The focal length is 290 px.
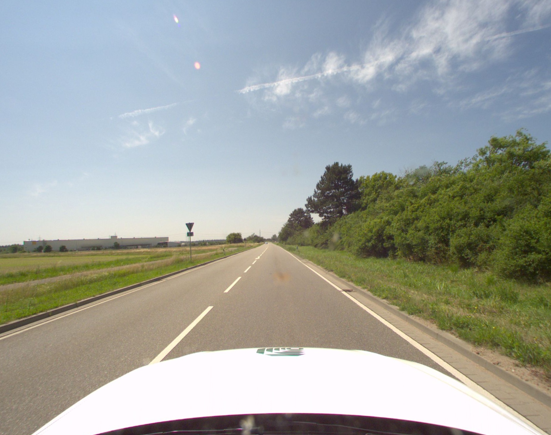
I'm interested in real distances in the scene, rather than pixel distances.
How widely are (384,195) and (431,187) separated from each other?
8197 mm

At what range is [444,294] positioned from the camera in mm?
7286

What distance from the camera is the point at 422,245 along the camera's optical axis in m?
13.8

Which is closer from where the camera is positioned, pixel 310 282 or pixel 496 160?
pixel 310 282

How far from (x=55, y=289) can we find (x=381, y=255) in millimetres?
17798

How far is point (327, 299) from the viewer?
24.2 ft

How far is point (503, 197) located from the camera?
1142 centimetres

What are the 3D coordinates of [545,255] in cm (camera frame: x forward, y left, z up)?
(773, -732, -104)

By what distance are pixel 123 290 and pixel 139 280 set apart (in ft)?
7.69

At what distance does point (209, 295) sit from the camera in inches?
330

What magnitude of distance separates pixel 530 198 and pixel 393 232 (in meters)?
6.64

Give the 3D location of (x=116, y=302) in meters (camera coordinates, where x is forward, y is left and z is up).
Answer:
(8.49, 4.77, -2.54)

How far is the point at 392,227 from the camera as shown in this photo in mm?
17766

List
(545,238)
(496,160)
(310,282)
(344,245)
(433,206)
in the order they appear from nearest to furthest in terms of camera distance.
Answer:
(545,238) → (310,282) → (433,206) → (496,160) → (344,245)

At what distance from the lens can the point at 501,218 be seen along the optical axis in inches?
437

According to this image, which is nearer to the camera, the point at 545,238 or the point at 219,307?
the point at 219,307

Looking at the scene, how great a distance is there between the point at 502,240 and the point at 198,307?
30.0 feet

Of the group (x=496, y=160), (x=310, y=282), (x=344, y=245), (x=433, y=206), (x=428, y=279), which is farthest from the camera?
(x=344, y=245)

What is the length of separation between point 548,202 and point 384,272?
5.72 metres

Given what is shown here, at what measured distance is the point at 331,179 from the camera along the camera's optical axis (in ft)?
140

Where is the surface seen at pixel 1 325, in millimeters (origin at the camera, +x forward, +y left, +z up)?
(5971, 5817, -2279)

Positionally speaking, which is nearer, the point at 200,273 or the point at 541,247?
the point at 541,247

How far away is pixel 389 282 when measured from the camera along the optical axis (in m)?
9.24
